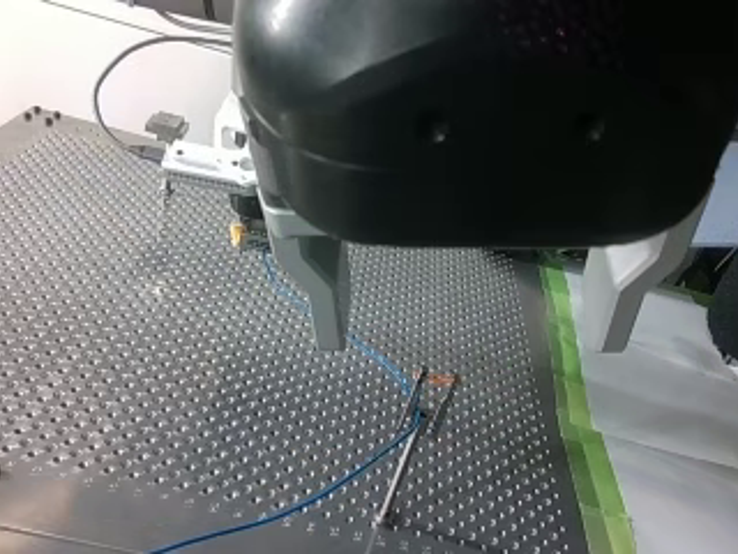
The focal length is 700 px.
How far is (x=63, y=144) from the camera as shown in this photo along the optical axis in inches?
40.82

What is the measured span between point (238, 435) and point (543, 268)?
1.992ft

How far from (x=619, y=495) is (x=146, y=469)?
45.5 centimetres

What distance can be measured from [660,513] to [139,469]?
0.501 meters

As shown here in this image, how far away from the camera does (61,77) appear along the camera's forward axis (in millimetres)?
1269

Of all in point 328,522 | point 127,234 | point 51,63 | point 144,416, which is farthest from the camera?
point 51,63

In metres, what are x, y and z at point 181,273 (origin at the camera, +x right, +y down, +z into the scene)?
(-0.219, -0.004, 0.841)

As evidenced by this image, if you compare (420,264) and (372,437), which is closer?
(372,437)

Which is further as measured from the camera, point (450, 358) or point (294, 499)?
point (450, 358)

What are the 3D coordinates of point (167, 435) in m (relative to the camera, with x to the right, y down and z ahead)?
(-0.177, 0.139, 0.628)

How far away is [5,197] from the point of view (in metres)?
0.887

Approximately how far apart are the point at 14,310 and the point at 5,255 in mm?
100

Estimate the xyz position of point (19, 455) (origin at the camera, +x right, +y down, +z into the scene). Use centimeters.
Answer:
(-27.6, 14.2, 57.5)

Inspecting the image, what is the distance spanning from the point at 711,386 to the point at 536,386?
12.01 inches

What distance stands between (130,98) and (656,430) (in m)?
1.033

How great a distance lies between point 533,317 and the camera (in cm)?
95.3

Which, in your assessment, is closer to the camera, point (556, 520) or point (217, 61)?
point (556, 520)

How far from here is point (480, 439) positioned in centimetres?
71.7

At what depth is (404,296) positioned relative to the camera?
0.919 m

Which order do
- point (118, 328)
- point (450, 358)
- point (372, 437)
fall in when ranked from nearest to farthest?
point (372, 437) → point (118, 328) → point (450, 358)

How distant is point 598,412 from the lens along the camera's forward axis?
809 mm

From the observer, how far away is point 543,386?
821mm

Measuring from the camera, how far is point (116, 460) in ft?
1.939
